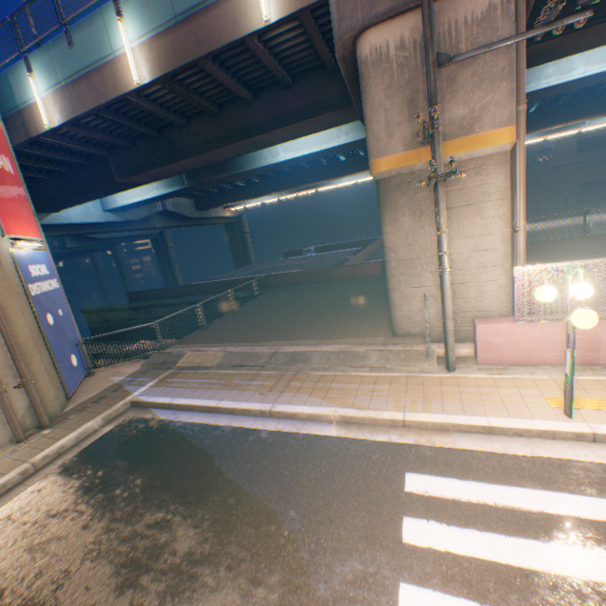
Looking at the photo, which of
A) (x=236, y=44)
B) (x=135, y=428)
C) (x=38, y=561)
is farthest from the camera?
(x=236, y=44)

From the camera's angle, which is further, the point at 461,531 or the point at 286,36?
the point at 286,36

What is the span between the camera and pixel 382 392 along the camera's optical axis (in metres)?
6.61

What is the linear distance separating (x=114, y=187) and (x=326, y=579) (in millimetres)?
20292

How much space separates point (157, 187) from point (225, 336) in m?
15.8

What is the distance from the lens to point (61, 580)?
402cm

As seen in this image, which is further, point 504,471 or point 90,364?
point 90,364

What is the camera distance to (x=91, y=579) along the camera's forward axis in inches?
156

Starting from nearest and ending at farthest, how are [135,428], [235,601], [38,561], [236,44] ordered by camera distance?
[235,601]
[38,561]
[135,428]
[236,44]

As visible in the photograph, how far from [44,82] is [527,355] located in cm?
1846

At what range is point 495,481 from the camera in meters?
4.32

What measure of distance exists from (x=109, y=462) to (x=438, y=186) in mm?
8697

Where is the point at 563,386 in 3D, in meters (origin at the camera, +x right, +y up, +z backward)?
(4.26, -1.37, -4.95)

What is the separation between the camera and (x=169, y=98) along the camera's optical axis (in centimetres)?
1185

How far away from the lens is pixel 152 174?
1603 cm

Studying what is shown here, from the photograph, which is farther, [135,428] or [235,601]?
[135,428]

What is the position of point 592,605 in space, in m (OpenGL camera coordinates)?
(2.76, -2.89, -2.89)

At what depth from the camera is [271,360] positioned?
903cm

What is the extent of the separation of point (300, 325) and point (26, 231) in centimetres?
907

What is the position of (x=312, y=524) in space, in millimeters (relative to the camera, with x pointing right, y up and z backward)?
(137, -3047, -4176)

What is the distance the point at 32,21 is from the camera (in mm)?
11875

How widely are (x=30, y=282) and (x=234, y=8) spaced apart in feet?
31.6

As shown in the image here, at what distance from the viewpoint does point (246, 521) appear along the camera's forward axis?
4391mm
